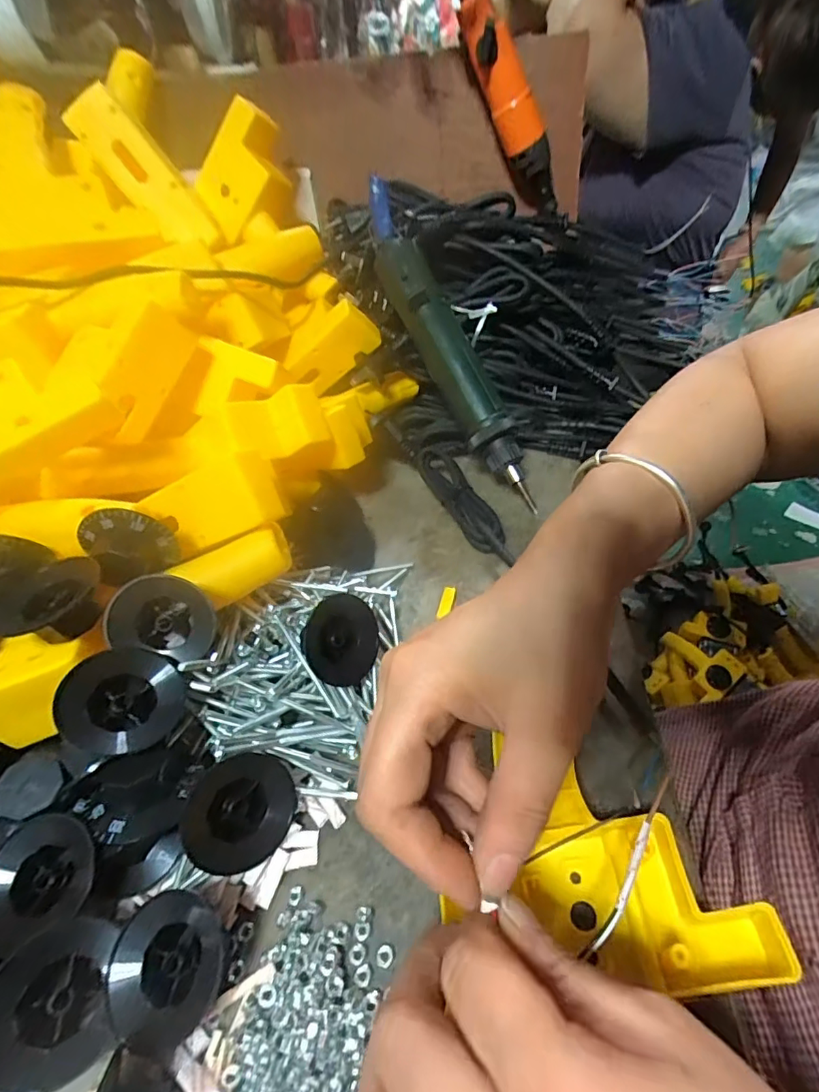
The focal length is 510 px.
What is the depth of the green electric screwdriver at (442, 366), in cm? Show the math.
Edge pixels: (369, 192), (536, 514)
Real span parallel to the image plane ≈ 28.7 cm
Apparent span = √((536 - 369)² + (514 - 192)²) = 363 px
Depth = focal length · real span / apparent span = 510 · 28.7 / 363 = 40.3 cm
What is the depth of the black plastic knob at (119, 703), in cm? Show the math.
Edge pixels: (53, 703), (186, 703)
Real span parallel to the image plane ≈ 6.2 cm
Apparent span = 186 - 53 = 133 px
Depth = focal length · real span / apparent span = 510 · 6.2 / 133 = 23.8 cm
